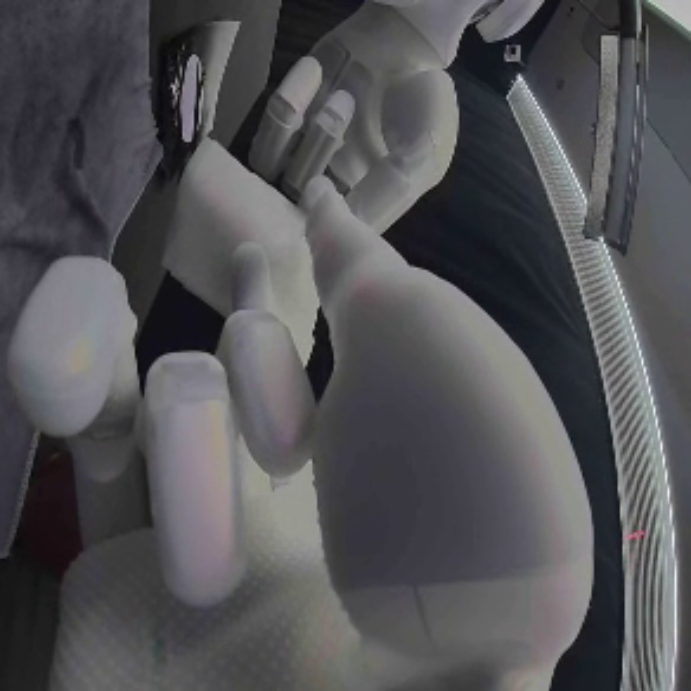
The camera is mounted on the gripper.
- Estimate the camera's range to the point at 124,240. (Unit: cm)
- 25.5 cm.
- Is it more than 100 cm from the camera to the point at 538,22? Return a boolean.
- True
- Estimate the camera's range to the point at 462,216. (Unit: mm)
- 1169 mm.
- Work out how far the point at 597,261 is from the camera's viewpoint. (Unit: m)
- Roughly 1.231 m from the viewpoint.
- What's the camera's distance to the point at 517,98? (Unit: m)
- Maybe 1.903 m.
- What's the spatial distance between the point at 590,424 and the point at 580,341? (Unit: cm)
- It comes to 30.1 cm.
